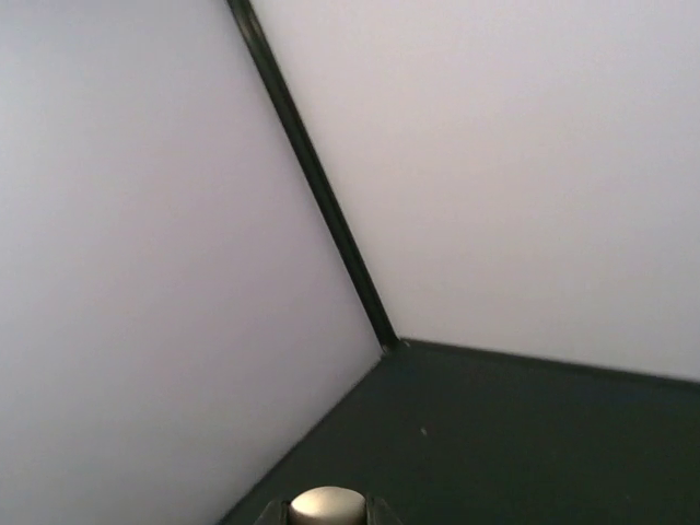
(1) closer one? the spot at pixel [301, 322] / the spot at pixel [666, 263]
Solution: spot at pixel [666, 263]
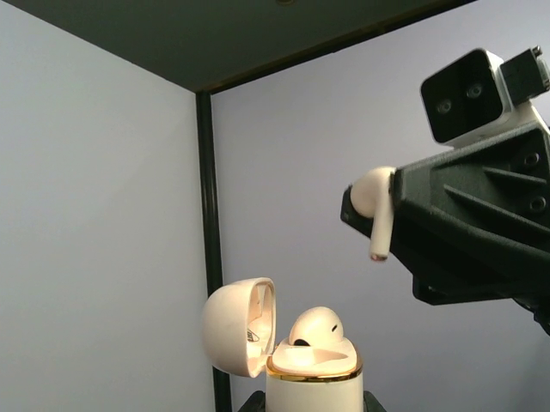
(2) closer one? the spot at pixel [268, 136] / the spot at pixel [358, 321]
Solution: spot at pixel [358, 321]
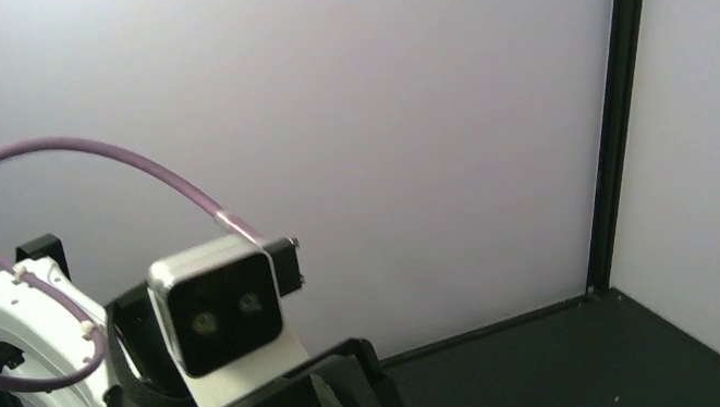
(3) closer one? the spot at pixel [273, 256] / the spot at pixel [306, 227]
Solution: spot at pixel [273, 256]
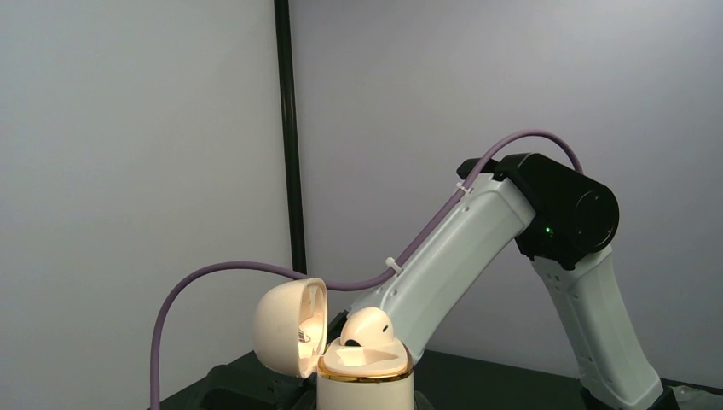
(4) closer one? the spot at pixel [483, 111] / the spot at pixel [382, 162]
Solution: spot at pixel [483, 111]
